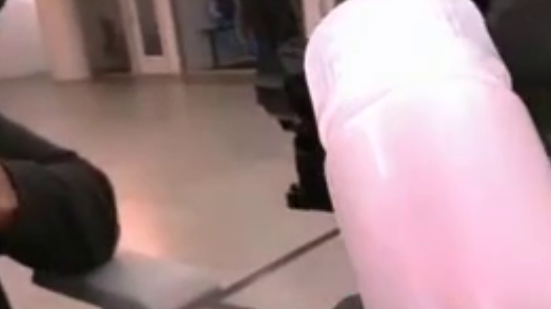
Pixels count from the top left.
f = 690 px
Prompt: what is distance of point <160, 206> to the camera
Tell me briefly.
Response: Approximately 3.88m.

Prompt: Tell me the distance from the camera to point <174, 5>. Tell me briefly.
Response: Close to 5.63m.

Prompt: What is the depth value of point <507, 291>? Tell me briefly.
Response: 0.08m, roughly.

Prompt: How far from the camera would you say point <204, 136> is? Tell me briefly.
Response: Close to 5.32m.

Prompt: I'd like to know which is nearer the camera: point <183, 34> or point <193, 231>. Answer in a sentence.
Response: Point <193, 231> is closer.

